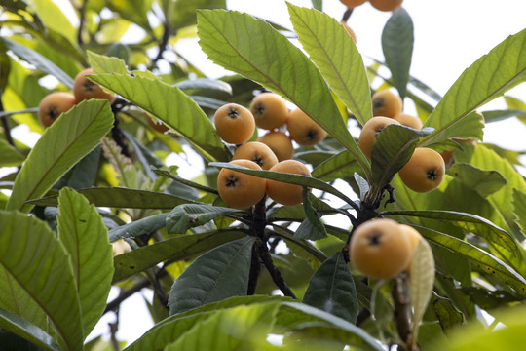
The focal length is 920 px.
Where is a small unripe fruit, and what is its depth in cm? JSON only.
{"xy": [380, 249], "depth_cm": 52.7}
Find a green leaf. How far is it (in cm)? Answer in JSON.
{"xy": [274, 68], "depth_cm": 71.7}
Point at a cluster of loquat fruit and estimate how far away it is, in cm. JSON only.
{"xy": [264, 149], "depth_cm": 77.0}
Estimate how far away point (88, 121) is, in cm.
72.9
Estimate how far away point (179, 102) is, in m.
0.737
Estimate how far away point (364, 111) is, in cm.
76.8
